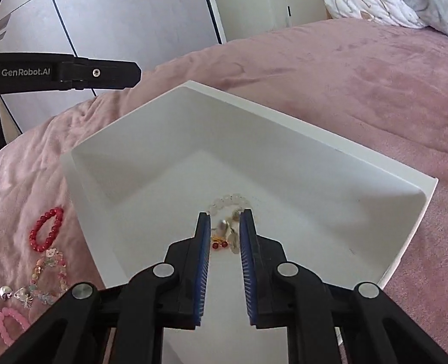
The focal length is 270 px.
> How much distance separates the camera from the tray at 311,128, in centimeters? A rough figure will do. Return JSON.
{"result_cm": 19}
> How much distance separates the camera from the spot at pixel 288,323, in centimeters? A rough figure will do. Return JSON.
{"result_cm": 7}
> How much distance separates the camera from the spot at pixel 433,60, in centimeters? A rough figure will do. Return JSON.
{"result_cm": 40}
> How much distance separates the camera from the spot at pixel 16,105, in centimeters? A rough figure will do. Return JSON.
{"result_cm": 136}
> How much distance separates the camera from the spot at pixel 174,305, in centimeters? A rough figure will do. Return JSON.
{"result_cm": 7}
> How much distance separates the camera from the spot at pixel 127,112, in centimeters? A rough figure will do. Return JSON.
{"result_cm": 46}
